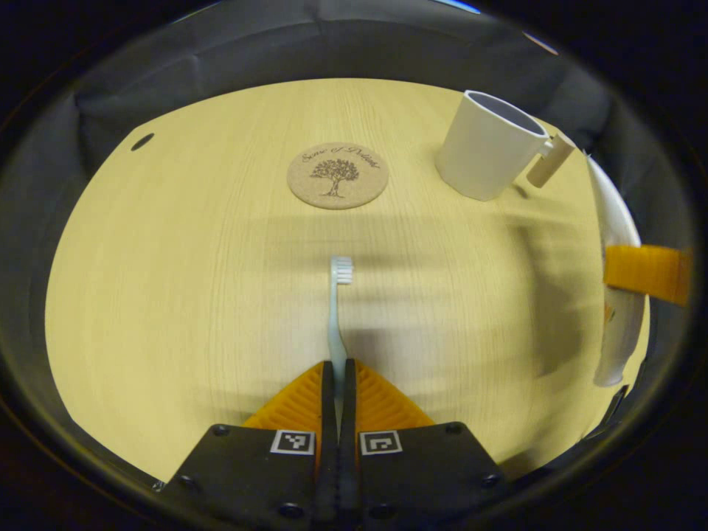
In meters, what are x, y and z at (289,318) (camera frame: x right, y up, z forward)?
(-0.044, -0.041, 0.152)

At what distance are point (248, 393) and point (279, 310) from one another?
73 mm

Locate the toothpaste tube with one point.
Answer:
(621, 335)

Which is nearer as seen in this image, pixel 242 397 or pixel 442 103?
pixel 242 397

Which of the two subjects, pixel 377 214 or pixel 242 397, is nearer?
pixel 242 397

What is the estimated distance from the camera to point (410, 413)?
79 millimetres

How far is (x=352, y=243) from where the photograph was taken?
0.575 ft

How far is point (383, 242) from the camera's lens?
0.177 meters

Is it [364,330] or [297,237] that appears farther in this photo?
[297,237]

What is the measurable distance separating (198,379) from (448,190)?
28.4cm

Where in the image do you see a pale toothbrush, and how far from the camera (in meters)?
[335, 339], 0.146 meters

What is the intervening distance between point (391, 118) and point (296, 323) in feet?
0.965

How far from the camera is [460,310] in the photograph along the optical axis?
0.160 m

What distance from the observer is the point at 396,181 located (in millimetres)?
201

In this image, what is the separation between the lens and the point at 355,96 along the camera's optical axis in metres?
0.270

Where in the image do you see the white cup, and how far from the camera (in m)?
[488, 145], 0.139 m

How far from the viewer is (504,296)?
0.544ft

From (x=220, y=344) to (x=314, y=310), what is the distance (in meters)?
0.077

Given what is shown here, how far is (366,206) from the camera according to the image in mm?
189

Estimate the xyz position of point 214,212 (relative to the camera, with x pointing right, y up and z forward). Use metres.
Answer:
(-0.125, 0.056, 0.179)

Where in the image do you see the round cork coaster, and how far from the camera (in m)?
(338,175), 0.195 m

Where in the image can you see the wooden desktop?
(177, 280)
